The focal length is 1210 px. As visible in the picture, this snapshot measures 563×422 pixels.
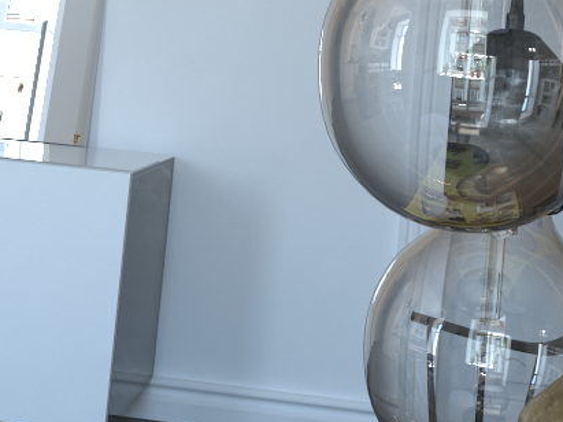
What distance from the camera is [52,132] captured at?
3.49m

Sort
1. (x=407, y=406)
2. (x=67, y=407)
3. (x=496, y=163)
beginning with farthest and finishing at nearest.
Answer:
1. (x=67, y=407)
2. (x=407, y=406)
3. (x=496, y=163)

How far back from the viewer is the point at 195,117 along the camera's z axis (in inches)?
137

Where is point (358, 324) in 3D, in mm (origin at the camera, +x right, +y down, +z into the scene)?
(213, 305, 3505)

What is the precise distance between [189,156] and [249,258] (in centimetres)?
33

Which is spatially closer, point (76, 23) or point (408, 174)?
point (408, 174)

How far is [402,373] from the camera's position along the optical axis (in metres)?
0.35

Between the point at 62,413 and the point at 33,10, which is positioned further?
the point at 33,10

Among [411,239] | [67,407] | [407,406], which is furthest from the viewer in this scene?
[411,239]

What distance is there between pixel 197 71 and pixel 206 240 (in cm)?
48

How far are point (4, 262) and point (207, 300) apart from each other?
715 millimetres

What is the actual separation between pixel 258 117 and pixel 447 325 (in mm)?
3143

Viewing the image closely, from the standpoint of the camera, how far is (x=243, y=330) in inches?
139

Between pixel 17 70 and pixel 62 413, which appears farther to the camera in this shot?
pixel 17 70

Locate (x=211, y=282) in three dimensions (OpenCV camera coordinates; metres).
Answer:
(-0.20, 0.20, 3.54)

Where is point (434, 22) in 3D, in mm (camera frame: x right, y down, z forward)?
(34, -40, 262)

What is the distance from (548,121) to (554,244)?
0.10m

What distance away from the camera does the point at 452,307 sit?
1.12 feet

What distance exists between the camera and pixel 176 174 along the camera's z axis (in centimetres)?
351

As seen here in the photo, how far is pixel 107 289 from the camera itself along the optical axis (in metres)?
2.99

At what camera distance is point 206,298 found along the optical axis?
11.6 feet

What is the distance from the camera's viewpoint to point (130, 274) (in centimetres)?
837

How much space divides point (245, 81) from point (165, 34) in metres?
0.27
